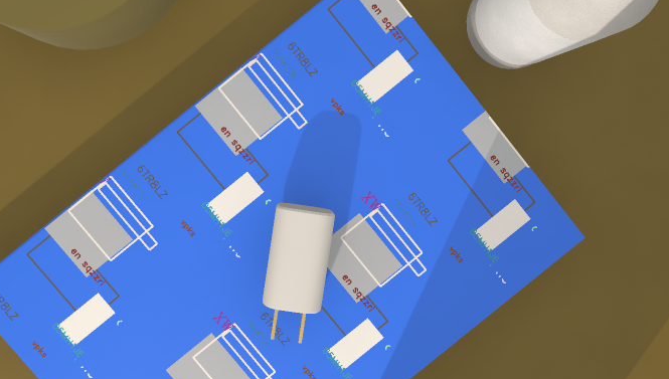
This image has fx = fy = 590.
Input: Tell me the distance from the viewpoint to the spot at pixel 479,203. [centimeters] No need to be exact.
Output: 29cm
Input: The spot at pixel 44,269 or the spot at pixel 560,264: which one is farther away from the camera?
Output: The spot at pixel 560,264
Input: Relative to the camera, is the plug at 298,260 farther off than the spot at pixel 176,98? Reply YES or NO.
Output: NO
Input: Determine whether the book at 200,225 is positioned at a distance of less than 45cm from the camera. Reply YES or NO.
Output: YES
